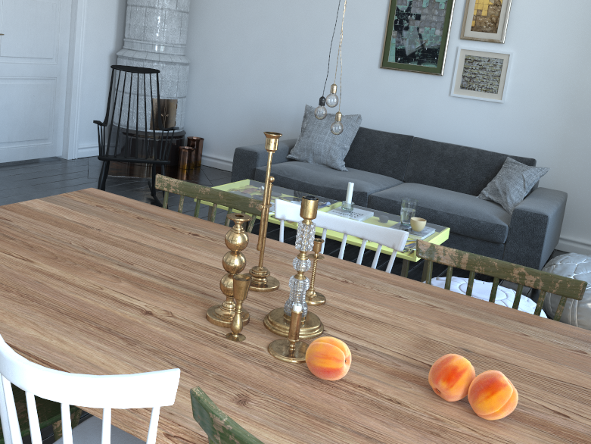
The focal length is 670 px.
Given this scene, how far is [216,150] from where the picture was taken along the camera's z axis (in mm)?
6718

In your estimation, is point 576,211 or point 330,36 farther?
point 330,36

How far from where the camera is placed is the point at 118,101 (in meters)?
6.37

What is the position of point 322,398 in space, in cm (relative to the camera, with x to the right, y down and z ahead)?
(5, 32, 127)

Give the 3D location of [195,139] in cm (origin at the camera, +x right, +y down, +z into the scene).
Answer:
(-100, -82, 659)

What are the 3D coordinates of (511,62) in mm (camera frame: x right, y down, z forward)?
(1714, -1263, 5244)

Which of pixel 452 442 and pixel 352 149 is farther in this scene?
pixel 352 149

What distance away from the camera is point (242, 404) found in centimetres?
121

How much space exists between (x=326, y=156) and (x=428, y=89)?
1.08 m

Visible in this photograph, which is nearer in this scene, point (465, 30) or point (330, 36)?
point (465, 30)

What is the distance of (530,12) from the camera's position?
5.11m

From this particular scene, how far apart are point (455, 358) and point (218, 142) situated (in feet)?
18.3

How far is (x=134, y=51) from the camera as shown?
618 cm

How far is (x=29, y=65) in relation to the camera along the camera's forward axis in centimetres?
567

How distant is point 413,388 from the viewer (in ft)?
4.47

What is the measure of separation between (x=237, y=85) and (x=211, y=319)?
5200mm

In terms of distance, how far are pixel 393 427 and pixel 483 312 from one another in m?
0.68

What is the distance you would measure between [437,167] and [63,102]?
137 inches

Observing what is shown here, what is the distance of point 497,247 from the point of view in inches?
174

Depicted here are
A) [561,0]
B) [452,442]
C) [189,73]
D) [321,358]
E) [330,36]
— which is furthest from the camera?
[189,73]

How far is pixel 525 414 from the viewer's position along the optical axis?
133 centimetres

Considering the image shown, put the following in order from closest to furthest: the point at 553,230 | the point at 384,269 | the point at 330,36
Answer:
1. the point at 384,269
2. the point at 553,230
3. the point at 330,36

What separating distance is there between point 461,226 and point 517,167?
0.71m
